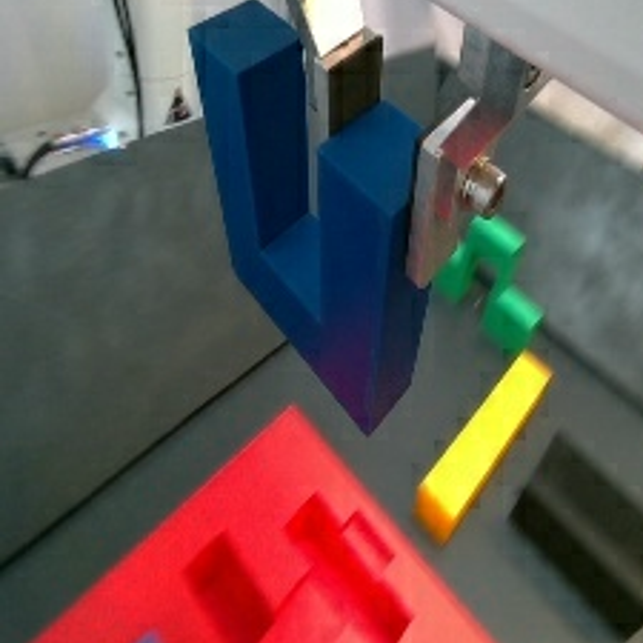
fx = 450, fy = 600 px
How much distance separates the camera from the yellow bar seen at x=461, y=475? 41.8 cm
how long is the thing, the yellow bar seen at x=461, y=475 20.6 cm
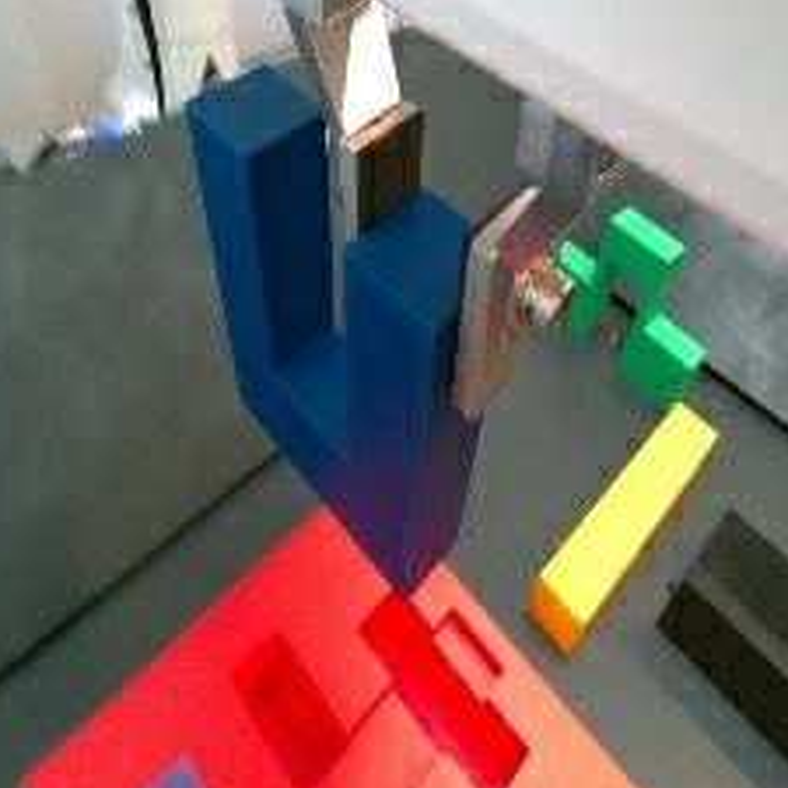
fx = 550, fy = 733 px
How much distance separates the camera from the long yellow bar? 36.9 cm
how long is the thing, the long yellow bar 20.2 cm
